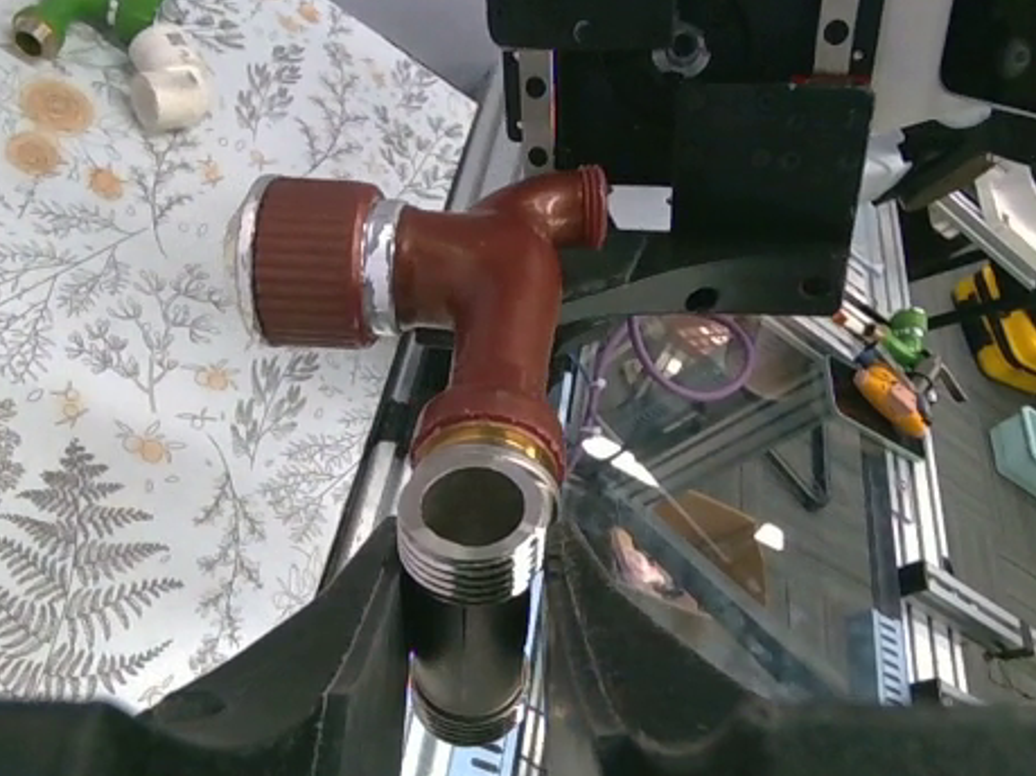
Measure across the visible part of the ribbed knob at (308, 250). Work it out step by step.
True size ≈ 3.4 cm
Endpoints: (304, 343), (311, 181)
Size in pixels = √((311 - 304)² + (343 - 181)²) = 162 px
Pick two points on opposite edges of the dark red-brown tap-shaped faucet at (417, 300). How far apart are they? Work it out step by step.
True size ≈ 6.6 cm
Endpoints: (237, 275), (556, 320)
Size in pixels = √((556 - 237)² + (320 - 275)²) = 322 px
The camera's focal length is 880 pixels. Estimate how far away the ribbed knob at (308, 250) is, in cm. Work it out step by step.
Distance = focal length · true size / size in pixels = 880 · 3.4 / 162 = 18.5 cm
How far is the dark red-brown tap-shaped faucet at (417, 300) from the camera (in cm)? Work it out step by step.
Distance = focal length · true size / size in pixels = 880 · 6.6 / 322 = 18.0 cm
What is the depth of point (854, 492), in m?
0.811
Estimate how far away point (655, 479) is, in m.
0.661
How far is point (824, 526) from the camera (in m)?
0.761
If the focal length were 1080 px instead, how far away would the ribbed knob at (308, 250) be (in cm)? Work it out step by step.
Distance = focal length · true size / size in pixels = 1080 · 3.4 / 162 = 22.7 cm
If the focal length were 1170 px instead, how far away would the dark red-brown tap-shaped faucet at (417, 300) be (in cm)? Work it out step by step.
Distance = focal length · true size / size in pixels = 1170 · 6.6 / 322 = 24.0 cm
